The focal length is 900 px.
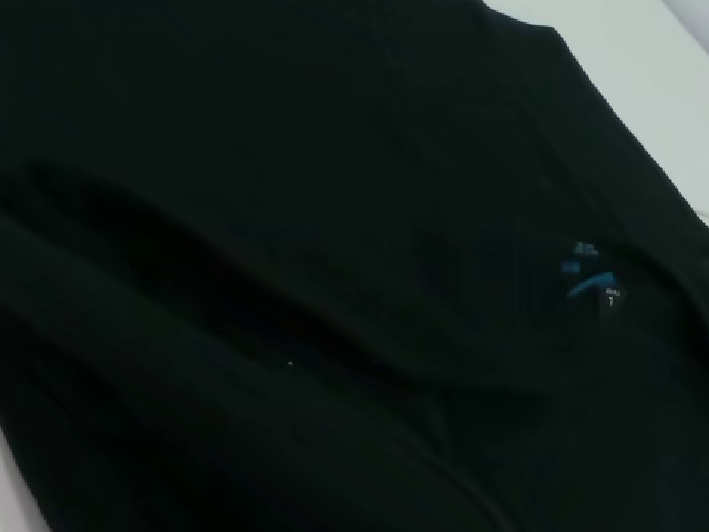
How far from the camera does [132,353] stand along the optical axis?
0.225 metres

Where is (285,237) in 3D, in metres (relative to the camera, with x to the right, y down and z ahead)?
(-0.024, -0.010, 0.318)

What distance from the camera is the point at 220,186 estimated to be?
31.5cm

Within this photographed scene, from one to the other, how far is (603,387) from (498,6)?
14.67 inches

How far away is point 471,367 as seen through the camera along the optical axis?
329 millimetres

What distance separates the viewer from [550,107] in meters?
0.578

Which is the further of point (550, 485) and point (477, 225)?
point (477, 225)

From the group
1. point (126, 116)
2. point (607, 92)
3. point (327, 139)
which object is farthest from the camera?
point (607, 92)

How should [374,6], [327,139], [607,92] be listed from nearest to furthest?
[327,139] → [374,6] → [607,92]

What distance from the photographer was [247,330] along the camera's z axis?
275 millimetres

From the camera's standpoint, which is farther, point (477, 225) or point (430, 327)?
point (477, 225)

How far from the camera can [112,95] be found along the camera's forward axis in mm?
313

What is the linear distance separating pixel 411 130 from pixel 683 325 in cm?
16.7

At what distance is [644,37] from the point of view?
2.872ft

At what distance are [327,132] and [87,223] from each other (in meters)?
0.152

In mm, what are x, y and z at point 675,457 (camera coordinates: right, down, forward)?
(130, 78, 378)

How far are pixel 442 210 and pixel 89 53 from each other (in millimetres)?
166

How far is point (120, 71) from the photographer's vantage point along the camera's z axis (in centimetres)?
32.6

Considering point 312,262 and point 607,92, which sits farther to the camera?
point 607,92

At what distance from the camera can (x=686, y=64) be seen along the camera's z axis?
89.9cm

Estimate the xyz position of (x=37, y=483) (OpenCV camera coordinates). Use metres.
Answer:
(-0.071, 0.049, 0.201)

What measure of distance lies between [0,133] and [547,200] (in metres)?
0.296

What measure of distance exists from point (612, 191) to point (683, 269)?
0.064 m
